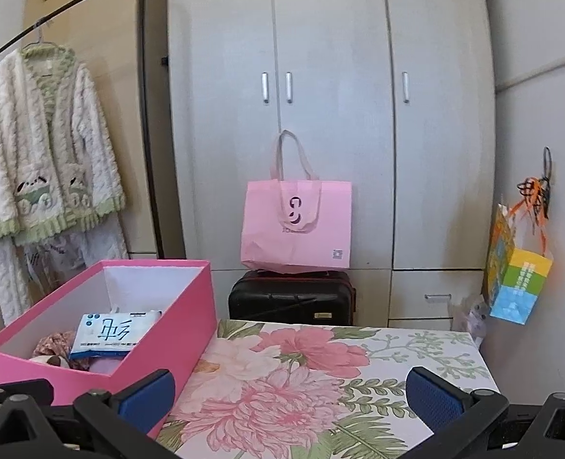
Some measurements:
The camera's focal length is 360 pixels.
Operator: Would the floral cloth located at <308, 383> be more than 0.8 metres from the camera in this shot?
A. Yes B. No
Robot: B
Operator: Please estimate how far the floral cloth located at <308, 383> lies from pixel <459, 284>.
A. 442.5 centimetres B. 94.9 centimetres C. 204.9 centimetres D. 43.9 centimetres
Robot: B
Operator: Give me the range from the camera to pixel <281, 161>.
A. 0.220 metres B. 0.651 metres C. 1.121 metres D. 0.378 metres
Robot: C
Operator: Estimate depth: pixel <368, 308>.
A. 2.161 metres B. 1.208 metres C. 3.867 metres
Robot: B
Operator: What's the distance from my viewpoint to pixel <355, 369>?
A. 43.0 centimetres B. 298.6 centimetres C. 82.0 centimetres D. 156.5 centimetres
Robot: A
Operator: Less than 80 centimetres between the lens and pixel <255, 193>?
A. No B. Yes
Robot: A
